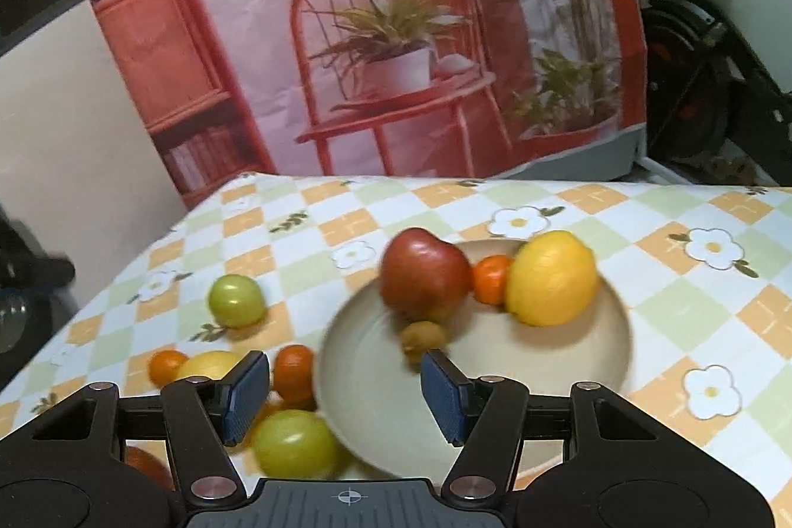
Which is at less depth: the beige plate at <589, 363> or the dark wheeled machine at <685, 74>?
the beige plate
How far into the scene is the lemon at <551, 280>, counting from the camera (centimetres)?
roughly 23.8 centimetres
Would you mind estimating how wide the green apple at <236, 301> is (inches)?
roughly 2.0 inches
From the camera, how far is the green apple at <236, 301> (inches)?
roughly 13.8 inches
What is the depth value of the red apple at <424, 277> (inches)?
roughly 10.7 inches
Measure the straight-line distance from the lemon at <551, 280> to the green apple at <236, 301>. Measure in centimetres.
roughly 23.7 centimetres
